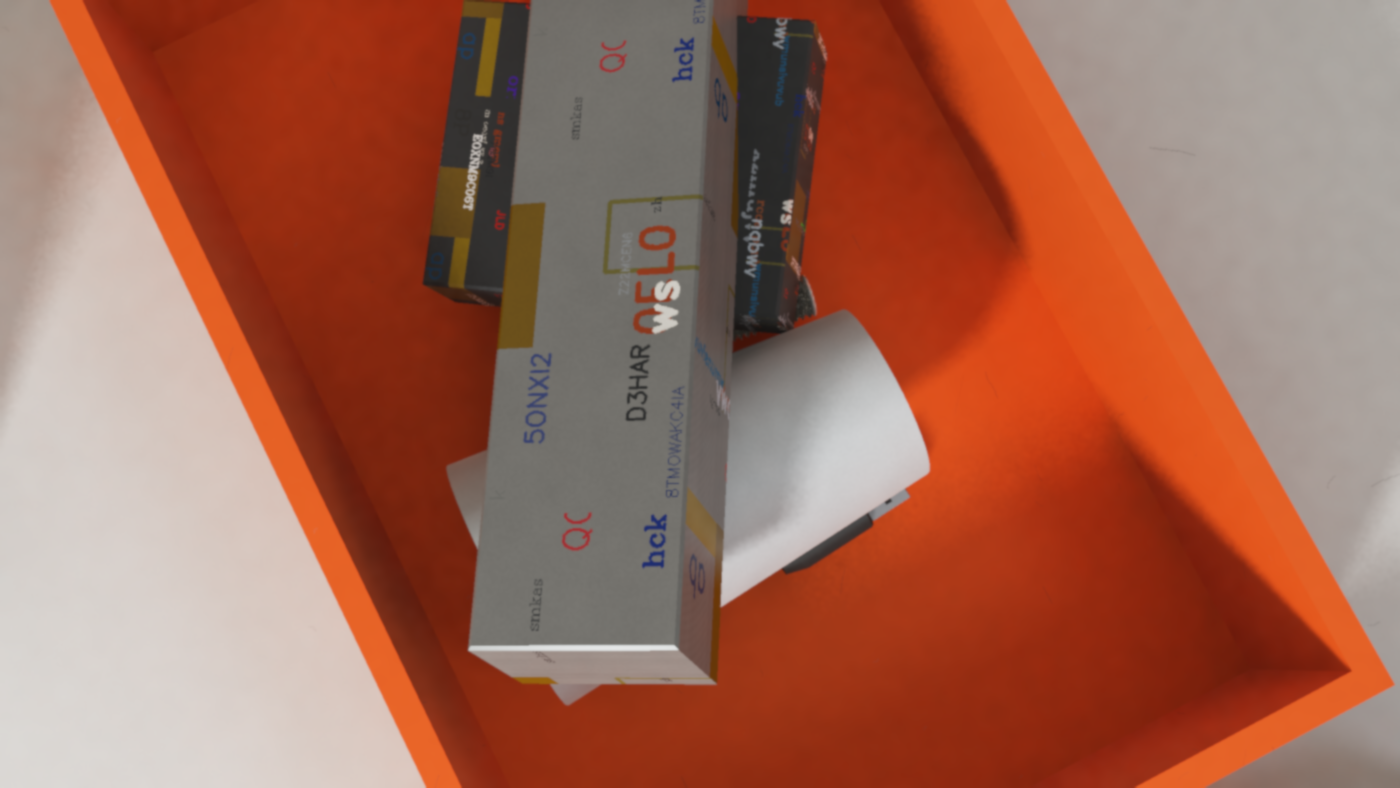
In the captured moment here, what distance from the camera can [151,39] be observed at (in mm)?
472

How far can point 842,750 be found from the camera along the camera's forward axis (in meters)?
0.450

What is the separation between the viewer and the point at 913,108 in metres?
0.476

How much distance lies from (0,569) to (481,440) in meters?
0.133

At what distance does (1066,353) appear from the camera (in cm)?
46.5

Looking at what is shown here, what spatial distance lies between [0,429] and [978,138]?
0.898 feet

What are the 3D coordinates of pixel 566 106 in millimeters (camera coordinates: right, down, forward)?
(-31, -67, 400)

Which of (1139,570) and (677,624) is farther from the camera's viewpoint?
(1139,570)

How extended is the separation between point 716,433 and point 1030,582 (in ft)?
0.378

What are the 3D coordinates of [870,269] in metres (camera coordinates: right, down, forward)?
(0.046, -0.034, 0.469)

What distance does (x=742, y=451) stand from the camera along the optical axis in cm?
40.2

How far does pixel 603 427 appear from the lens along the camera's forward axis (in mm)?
369

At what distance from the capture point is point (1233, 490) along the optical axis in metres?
0.398

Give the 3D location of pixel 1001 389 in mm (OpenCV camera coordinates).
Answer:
(81, -1, 464)

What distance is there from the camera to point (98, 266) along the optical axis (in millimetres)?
473

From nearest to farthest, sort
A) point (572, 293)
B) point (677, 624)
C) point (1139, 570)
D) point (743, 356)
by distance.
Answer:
point (677, 624), point (572, 293), point (743, 356), point (1139, 570)

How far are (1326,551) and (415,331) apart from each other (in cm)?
25.1

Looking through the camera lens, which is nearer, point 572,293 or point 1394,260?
point 572,293

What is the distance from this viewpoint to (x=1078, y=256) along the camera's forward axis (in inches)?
16.64

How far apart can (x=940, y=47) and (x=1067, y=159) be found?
6.4cm

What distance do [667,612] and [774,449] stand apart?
0.214 ft

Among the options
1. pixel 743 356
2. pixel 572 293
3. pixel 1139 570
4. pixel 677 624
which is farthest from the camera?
pixel 1139 570

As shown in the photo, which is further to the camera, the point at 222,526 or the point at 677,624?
the point at 222,526
